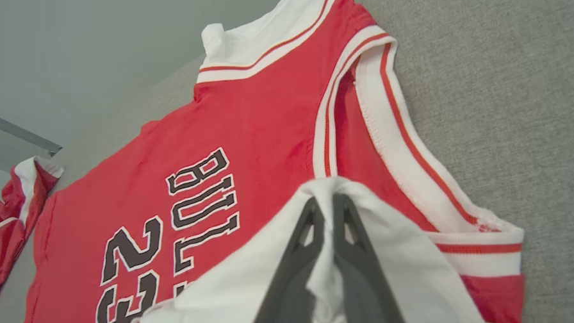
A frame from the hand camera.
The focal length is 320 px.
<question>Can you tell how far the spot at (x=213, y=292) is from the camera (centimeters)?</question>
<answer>Approximately 13 cm.</answer>
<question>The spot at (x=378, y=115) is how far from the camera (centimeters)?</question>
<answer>Approximately 17 cm.</answer>
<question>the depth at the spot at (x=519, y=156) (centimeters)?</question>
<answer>Approximately 13 cm.</answer>
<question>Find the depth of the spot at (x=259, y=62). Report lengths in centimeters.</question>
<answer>Approximately 28 cm.</answer>
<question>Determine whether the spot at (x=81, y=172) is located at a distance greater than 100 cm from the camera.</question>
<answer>Nope.</answer>
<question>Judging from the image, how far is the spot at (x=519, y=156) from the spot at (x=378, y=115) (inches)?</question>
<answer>Approximately 3 in.</answer>
